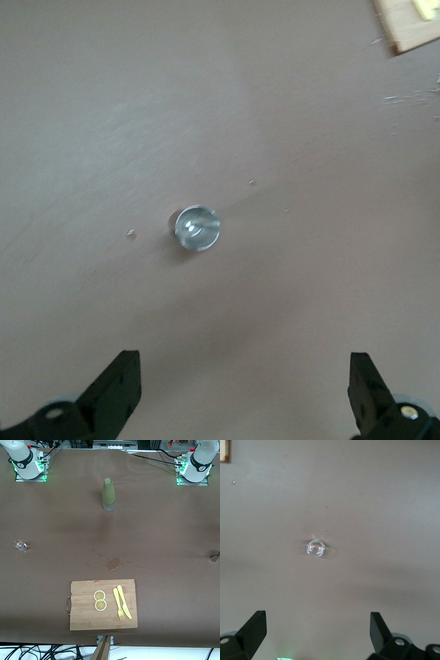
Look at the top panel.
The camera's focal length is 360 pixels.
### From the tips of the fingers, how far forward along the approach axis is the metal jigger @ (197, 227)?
around 22.8 centimeters

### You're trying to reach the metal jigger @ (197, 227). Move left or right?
left

